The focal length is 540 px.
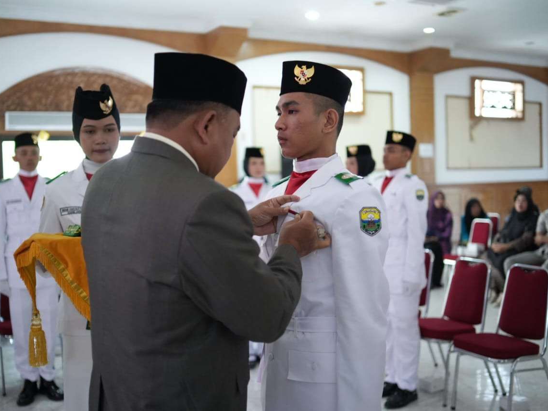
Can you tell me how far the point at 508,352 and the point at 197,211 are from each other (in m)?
2.75

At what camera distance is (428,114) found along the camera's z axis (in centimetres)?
1042

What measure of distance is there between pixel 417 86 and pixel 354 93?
143cm

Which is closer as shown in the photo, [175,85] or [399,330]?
[175,85]

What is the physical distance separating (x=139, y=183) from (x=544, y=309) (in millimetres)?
2994

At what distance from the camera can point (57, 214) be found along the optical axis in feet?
8.07

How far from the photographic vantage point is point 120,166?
4.36 feet

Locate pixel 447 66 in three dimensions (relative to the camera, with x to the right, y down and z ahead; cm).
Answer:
(345, -276, 1073)

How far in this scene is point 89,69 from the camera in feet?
25.2

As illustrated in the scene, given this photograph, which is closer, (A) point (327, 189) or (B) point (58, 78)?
(A) point (327, 189)

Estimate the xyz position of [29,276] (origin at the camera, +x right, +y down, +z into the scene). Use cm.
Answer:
(-94, 27, 210)

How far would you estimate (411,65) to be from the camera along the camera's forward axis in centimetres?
1036

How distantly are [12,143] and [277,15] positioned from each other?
4165 mm

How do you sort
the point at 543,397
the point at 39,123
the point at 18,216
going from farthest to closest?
1. the point at 39,123
2. the point at 18,216
3. the point at 543,397

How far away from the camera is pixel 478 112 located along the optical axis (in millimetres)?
11255

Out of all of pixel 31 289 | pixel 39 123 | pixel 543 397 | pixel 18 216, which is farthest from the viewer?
pixel 39 123

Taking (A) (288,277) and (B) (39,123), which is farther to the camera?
(B) (39,123)

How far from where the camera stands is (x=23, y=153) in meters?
4.67

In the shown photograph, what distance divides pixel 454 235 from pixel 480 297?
7499 millimetres

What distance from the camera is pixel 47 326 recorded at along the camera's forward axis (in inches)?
159

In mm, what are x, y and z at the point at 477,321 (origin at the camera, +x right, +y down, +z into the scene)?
(1439, 824, 3832)

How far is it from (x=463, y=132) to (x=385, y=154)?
300 inches

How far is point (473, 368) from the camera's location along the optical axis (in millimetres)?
4370
